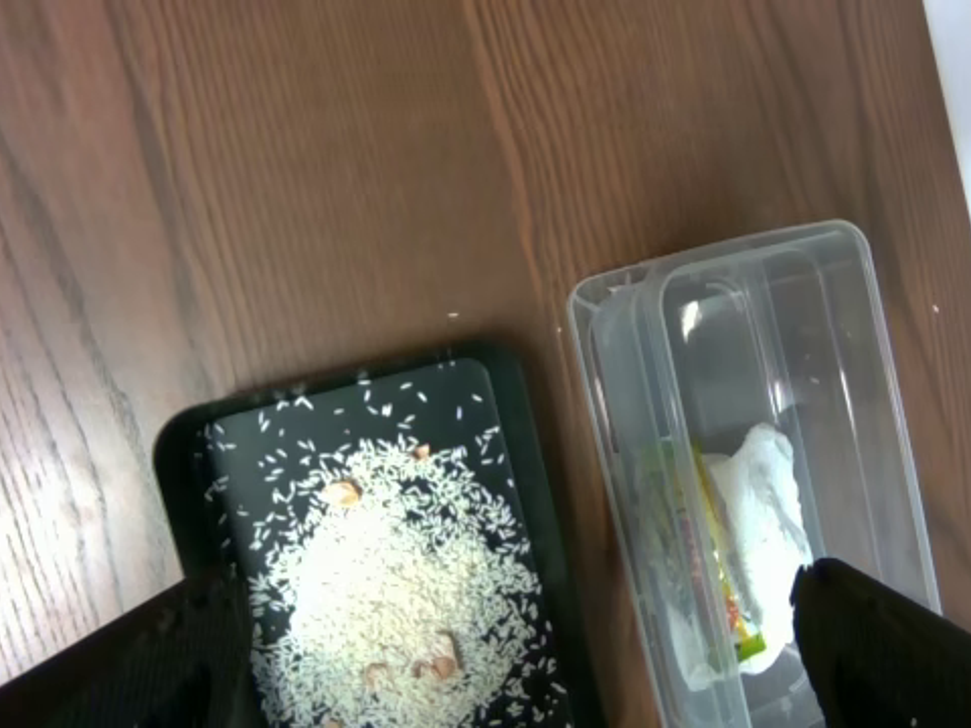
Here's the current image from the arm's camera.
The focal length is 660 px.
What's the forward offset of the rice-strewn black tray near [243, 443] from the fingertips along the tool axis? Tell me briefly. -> Approx. 23.1 cm.
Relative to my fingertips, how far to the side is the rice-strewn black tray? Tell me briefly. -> Roughly 15.0 cm to the left.
